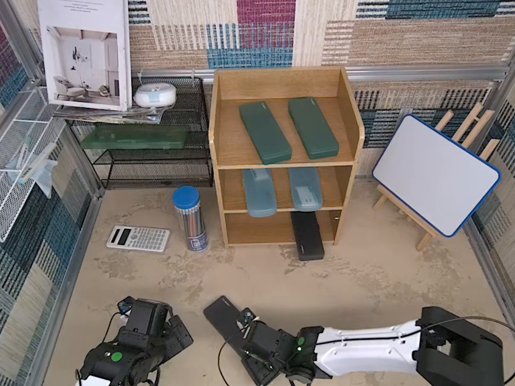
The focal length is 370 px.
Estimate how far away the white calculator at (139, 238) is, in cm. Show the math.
Edges: (108, 236), (170, 240)
True size ≈ 18.1 cm
Size in the image = sqrt((170 - 108)^2 + (240 - 236)^2) = 62 px
Depth = focal length * true size / size in the image = 370 * 18.1 / 62 = 108.0 cm
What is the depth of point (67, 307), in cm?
96.9
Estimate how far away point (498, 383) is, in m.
0.474
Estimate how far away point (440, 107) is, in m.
1.067
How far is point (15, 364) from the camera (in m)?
0.855
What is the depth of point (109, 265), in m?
1.043
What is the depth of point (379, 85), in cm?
101.7
